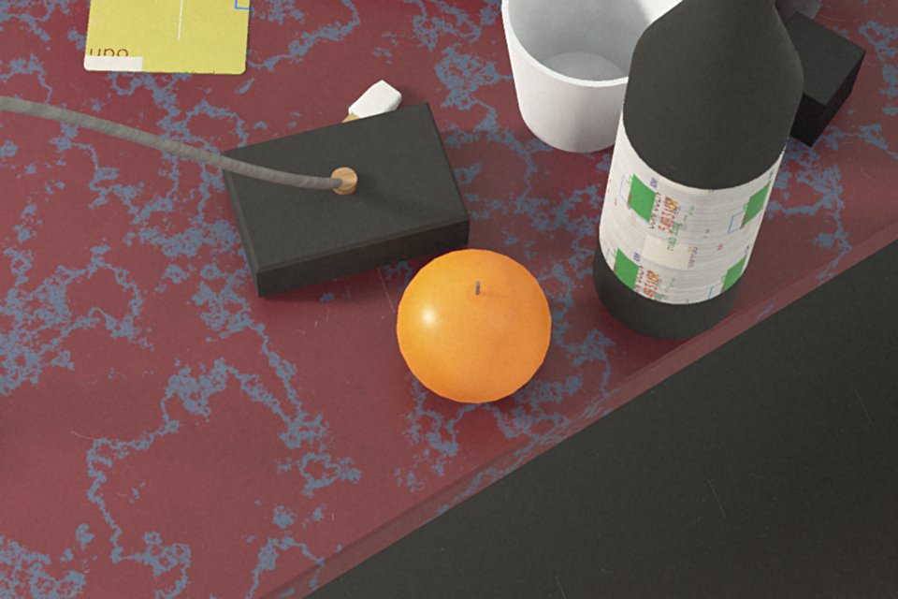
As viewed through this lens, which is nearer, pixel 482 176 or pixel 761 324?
pixel 482 176

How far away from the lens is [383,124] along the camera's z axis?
3.632 feet

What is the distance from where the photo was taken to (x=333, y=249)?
1.073 metres

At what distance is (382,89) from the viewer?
1144 millimetres

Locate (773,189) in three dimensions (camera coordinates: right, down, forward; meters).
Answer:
(0.171, -0.058, 1.132)

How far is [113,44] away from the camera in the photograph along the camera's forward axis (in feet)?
3.805

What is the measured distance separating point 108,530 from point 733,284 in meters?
0.327

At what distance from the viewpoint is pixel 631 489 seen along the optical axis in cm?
205.8

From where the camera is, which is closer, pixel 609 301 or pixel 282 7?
pixel 609 301

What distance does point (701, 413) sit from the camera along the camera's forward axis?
2.097 meters

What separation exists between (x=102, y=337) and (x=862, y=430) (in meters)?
1.172

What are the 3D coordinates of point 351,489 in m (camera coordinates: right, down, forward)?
(-0.048, 0.092, 1.046)

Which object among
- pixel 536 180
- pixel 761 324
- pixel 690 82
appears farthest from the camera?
pixel 761 324

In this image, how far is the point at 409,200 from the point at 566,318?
3.93 inches

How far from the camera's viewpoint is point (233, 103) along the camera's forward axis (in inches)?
45.11

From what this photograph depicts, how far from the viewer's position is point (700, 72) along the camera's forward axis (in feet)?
2.965

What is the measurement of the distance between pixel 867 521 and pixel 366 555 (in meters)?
1.092
